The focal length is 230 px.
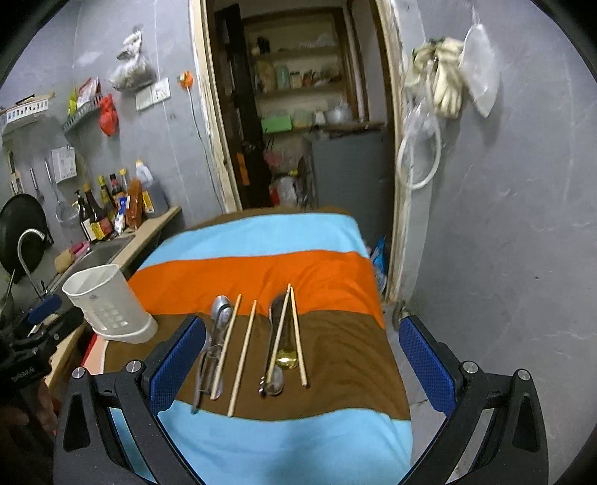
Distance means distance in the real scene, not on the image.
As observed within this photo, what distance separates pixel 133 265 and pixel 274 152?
164.3cm

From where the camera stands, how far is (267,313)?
335mm

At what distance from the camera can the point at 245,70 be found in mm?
1217

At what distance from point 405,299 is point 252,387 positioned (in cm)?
116.3

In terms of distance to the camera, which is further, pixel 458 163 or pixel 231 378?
pixel 458 163

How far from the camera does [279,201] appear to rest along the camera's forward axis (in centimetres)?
178.8

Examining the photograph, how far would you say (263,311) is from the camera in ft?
1.116

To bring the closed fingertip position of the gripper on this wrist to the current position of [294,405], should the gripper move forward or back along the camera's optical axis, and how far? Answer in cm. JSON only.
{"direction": "forward", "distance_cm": 8.0}

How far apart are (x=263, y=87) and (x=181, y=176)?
1367 mm

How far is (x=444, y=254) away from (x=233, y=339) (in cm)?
82.0

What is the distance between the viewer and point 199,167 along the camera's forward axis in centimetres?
79.6

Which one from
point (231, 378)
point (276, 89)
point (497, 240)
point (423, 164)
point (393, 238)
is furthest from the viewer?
point (276, 89)

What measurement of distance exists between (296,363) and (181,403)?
0.506 feet

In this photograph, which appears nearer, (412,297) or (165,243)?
(165,243)

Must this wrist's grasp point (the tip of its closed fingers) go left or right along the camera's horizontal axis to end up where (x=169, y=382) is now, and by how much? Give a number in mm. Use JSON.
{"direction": "left", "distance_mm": 50}

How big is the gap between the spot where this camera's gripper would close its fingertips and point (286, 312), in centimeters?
21.0

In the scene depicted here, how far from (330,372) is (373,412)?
0.072 meters

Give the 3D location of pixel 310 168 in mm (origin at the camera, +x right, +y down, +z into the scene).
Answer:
(55, -477, 1270)

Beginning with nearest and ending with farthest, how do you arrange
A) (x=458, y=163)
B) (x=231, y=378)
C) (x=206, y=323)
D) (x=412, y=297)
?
(x=231, y=378) < (x=206, y=323) < (x=458, y=163) < (x=412, y=297)

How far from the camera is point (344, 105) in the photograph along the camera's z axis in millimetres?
1673

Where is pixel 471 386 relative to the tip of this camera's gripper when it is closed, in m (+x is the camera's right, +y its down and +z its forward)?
(0.056, 0.009, -0.079)

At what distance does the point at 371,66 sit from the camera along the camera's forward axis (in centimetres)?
115.9

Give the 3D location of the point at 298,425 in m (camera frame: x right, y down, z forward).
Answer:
(-0.003, 0.181, 0.190)

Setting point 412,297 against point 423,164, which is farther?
point 412,297

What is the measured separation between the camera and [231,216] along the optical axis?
2.029ft

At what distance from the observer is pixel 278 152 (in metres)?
1.928

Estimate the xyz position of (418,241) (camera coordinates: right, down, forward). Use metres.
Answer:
(0.542, -0.047, 0.960)
